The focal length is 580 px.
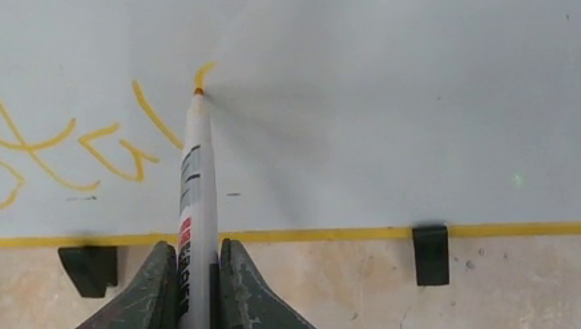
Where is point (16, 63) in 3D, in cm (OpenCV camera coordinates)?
(-10.1, -3.8, 20.2)

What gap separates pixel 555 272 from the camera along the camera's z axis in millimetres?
256

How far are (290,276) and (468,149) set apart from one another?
0.324 feet

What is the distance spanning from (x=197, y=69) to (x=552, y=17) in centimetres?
11.6

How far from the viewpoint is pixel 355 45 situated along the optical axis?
20.0 cm

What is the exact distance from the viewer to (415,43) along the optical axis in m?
0.200

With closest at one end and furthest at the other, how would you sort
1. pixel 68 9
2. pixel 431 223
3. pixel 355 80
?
pixel 68 9, pixel 355 80, pixel 431 223

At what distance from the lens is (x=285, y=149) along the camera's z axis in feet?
0.747

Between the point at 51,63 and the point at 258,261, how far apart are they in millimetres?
131

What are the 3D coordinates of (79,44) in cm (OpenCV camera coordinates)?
(-7.5, -4.2, 19.6)

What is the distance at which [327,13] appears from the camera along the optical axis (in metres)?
0.192

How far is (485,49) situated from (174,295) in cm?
14.0

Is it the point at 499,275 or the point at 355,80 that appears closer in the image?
the point at 355,80

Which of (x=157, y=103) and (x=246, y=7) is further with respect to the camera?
(x=157, y=103)

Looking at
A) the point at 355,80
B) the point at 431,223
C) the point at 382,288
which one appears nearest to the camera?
the point at 355,80

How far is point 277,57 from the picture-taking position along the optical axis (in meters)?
0.202

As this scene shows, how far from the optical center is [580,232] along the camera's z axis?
234mm

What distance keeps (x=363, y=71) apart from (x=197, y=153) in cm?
7.1

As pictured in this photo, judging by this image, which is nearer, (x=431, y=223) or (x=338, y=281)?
(x=431, y=223)

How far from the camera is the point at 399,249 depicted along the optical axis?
0.267 m

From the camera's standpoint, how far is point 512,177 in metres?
0.231

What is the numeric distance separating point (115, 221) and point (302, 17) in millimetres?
127

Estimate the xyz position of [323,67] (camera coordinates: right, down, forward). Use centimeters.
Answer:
(1.1, -3.4, 20.6)
